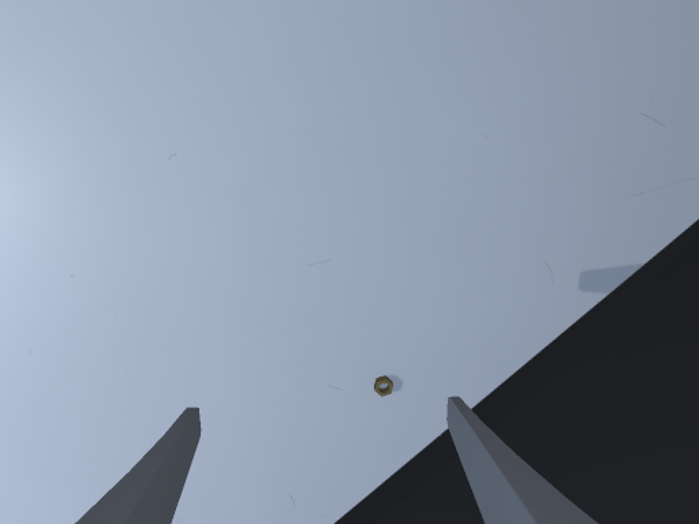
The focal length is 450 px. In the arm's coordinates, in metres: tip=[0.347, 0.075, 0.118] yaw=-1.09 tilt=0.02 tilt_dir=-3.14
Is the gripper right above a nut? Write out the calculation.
Nut: at (384, 390)
Spot straight below the gripper: (324, 281)
Error right in the image ≈ 0.032 m
Error up in the image ≈ -0.065 m
Image right, in the arm's axes = (cos(yaw), sin(yaw)) = (cos(-1.09), sin(-1.09)) = (0.462, -0.887)
Image up, in the arm's axes = (-sin(yaw), cos(yaw)) = (0.887, 0.462)
Move = error right × image right + error up × image up = 0.032 × (0.462, -0.887) + (-0.065) × (0.887, 0.462) = (-0.043, -0.058) m
Target = tip + move = (0.347, 0.075) + (-0.043, -0.058) = (0.304, 0.017) m
Length of the move = √((-0.043)² + (-0.058)²) = 0.072 m
Lined up (within 0.02 m)? 0.072 ≥ 0.02, so no
